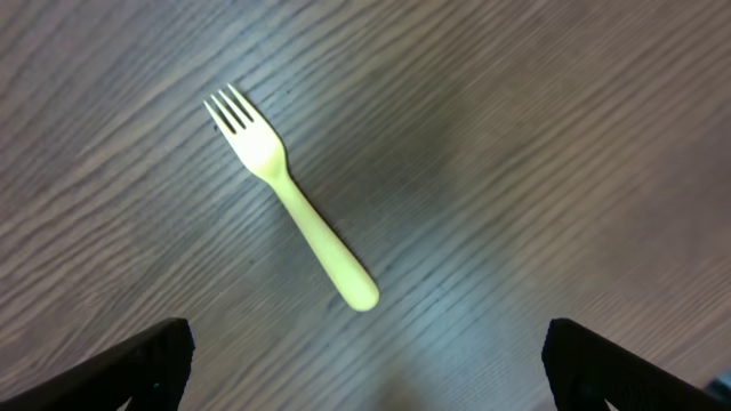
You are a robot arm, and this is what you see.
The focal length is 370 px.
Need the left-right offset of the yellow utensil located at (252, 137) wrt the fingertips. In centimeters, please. 6.3 centimeters left
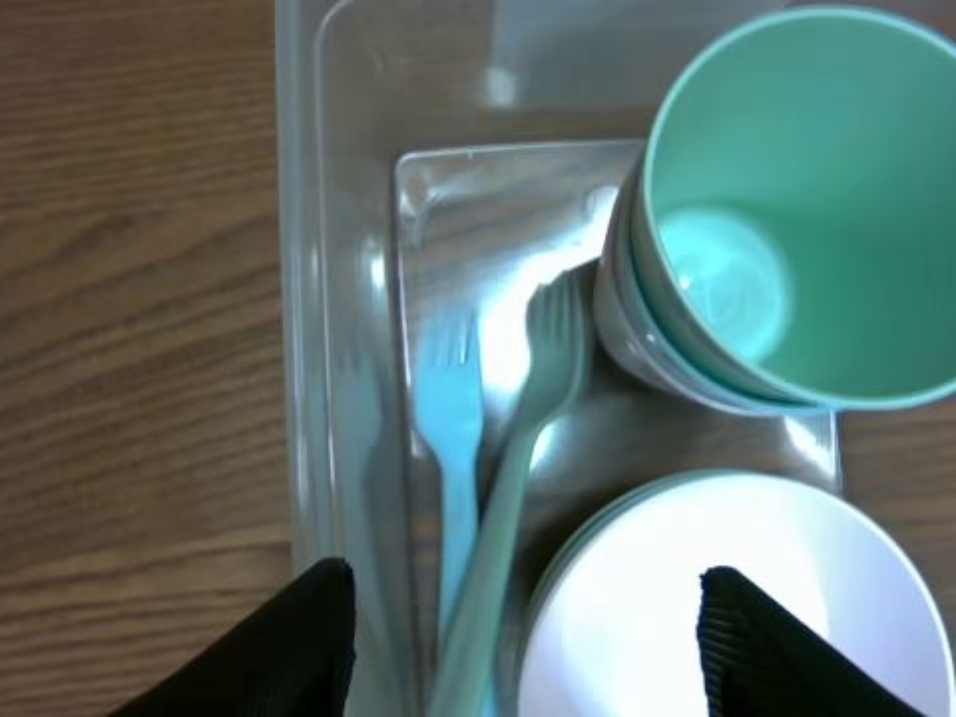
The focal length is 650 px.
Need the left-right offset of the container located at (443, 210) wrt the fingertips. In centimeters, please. 3.3 centimeters left
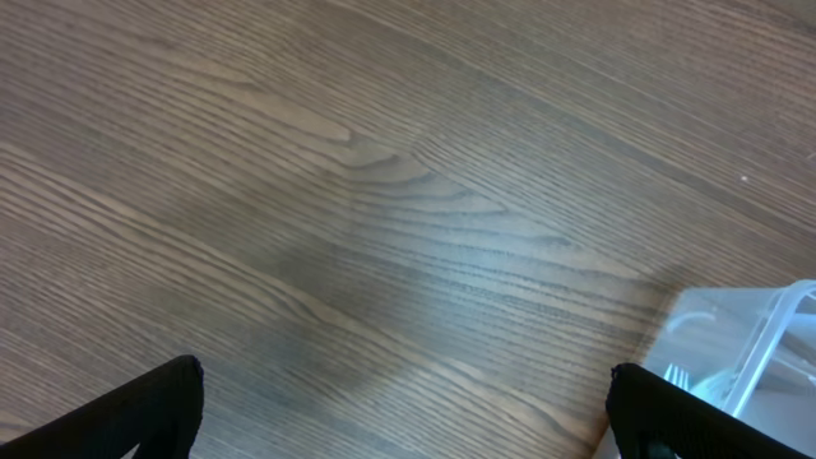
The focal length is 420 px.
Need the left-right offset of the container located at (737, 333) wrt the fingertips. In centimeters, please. 19.5 centimeters right
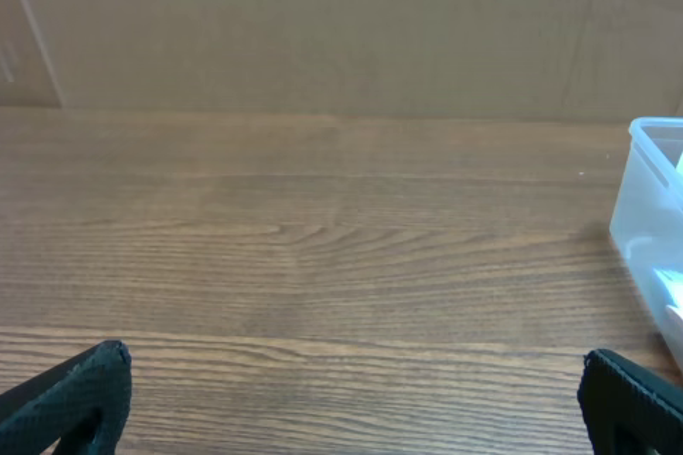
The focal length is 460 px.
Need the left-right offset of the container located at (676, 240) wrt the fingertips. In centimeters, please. 19.4 centimeters right
